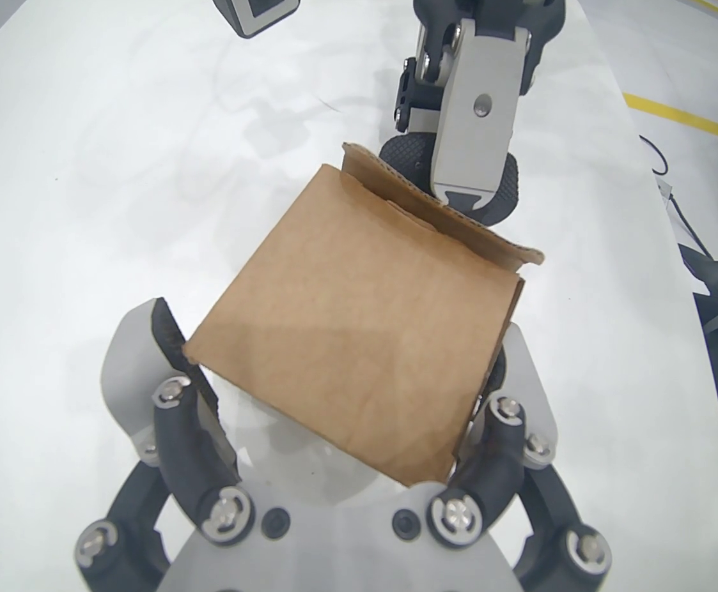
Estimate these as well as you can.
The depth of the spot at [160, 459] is 6.5 cm.
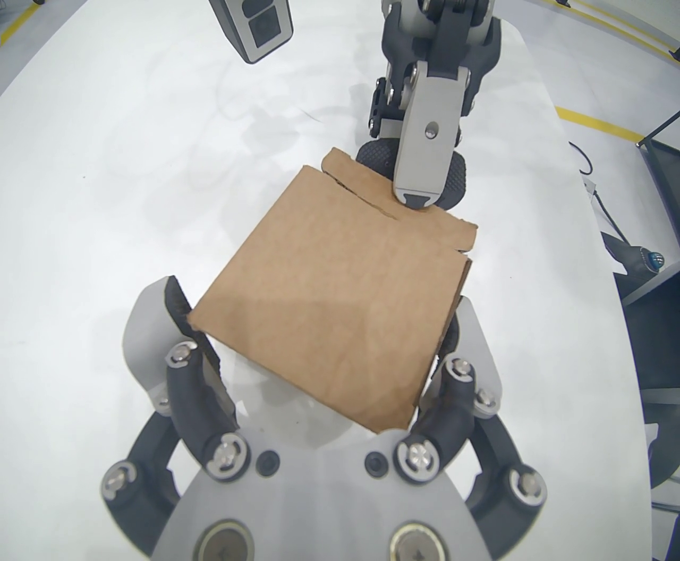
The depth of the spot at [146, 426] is 7.8 cm.
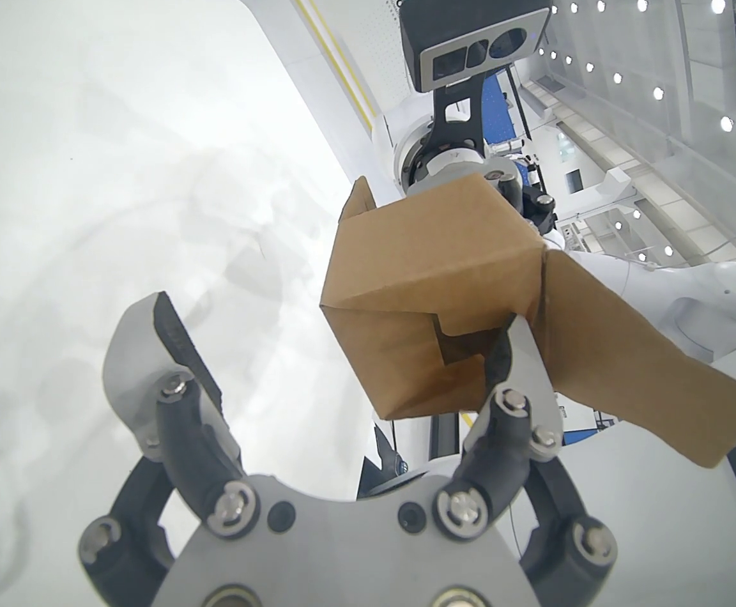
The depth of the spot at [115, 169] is 23.3 cm.
